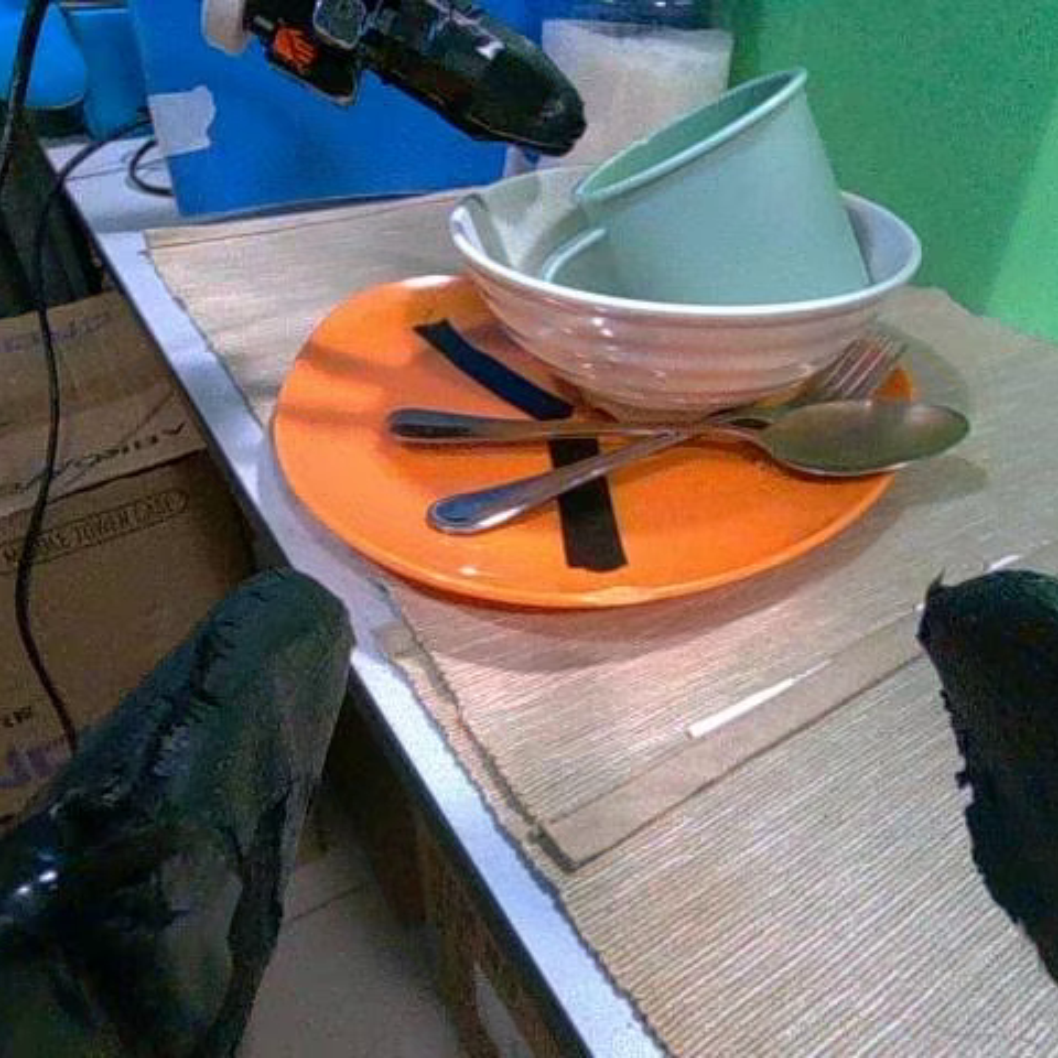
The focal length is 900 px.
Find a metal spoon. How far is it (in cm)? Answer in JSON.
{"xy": [838, 439], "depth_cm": 28.0}
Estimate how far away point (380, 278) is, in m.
0.450
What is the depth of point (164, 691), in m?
0.069
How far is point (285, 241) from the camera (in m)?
0.493
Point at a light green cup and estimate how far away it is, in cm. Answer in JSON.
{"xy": [721, 210], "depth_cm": 26.7}
